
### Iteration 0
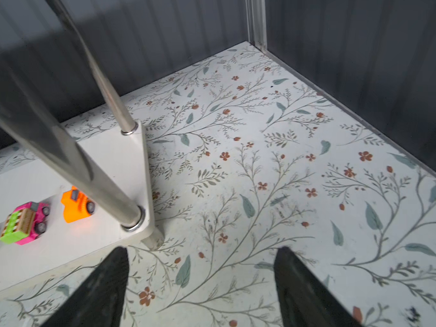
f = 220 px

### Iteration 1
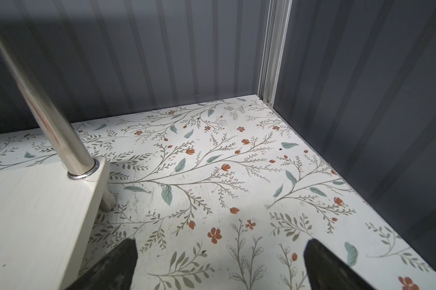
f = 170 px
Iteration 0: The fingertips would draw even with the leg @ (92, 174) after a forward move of 92 mm.
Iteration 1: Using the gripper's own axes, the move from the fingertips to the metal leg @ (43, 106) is 147 mm left, 53 mm up and 83 mm forward.
